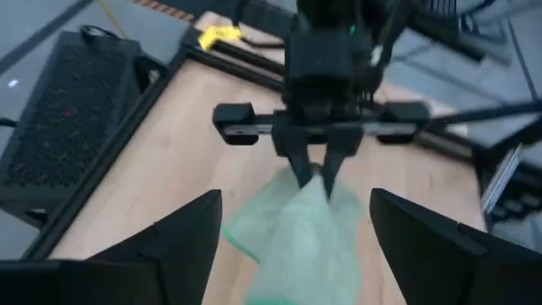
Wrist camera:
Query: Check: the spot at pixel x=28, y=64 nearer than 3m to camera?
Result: yes
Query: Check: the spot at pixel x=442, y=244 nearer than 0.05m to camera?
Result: no
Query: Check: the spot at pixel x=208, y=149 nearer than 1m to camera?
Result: yes
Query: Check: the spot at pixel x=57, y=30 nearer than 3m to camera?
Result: yes
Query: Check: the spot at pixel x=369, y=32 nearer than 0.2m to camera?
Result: no
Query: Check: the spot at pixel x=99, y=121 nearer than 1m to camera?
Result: yes
